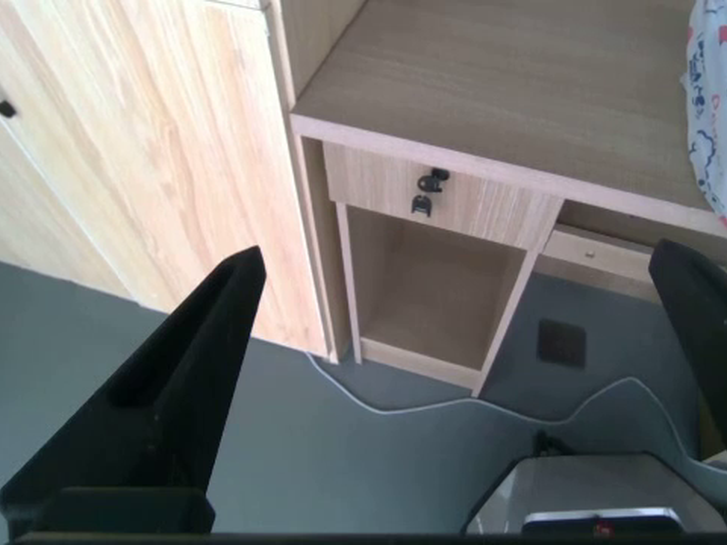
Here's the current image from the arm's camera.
Does the gap between the lens and the spot at (399, 230) exceed 2m? (Y/N)
N
What's the distance from my viewpoint to the spot at (6, 392)? A rough figure will do. Tell me briefly.
That's 1.07m.
Which of the two, the spot at (71, 220) or the spot at (74, 351), is further from the camera? Tell me briefly.
The farther one is the spot at (74, 351).
The spot at (399, 230) is how far from the spot at (252, 386)? A rough figure will do. Tell me briefly.
About 0.45m apart.
